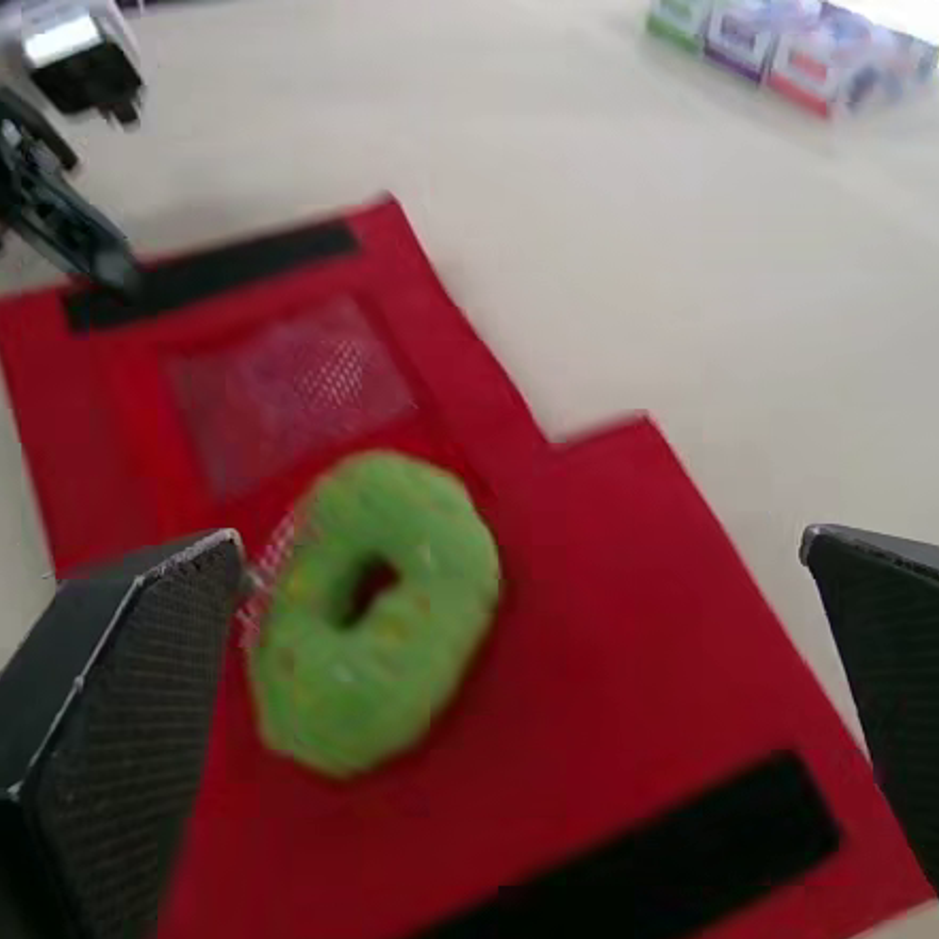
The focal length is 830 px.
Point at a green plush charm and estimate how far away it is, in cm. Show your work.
Location: (390, 580)
Opposite edges: (326, 774), (427, 464)
Size in pixels = sqrt((427 - 326)^2 + (774 - 464)^2) = 326 px
Physical size ≈ 9.7 cm
Distance from the camera = focal length * physical size / size in pixels = 830 * 9.7 / 326 = 24.7 cm
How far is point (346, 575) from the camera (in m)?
0.244
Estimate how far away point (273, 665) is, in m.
0.222
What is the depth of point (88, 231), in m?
0.350
